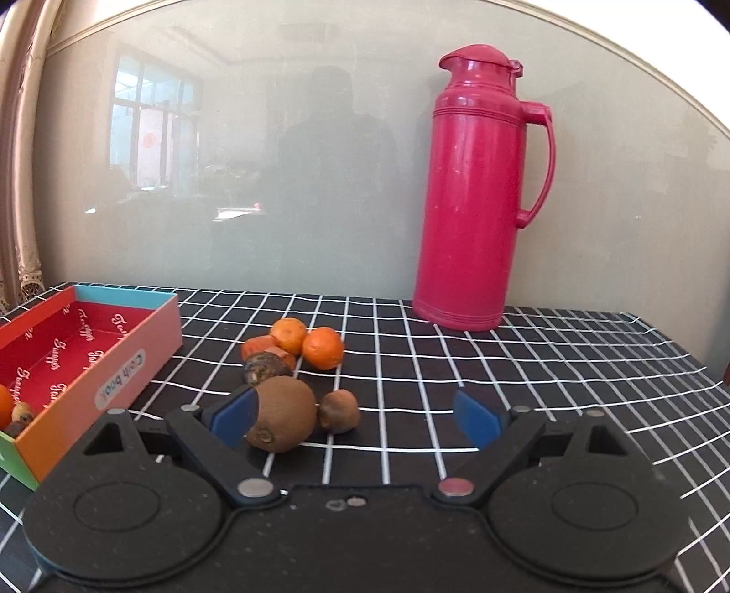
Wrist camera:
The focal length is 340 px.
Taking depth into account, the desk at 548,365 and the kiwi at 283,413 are 30.0 cm apart.
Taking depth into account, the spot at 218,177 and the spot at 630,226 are 74.3 cm apart.
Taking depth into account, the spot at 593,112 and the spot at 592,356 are 42.4 cm apart.
